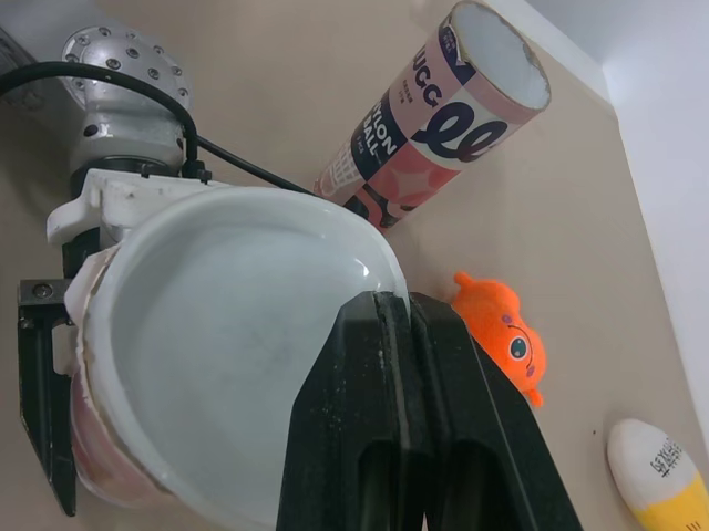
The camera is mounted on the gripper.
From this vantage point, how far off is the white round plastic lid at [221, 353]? About 9.5 cm.
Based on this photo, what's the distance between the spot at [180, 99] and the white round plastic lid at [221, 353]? Roughly 16.7 cm.
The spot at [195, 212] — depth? 9.0 cm from the camera.
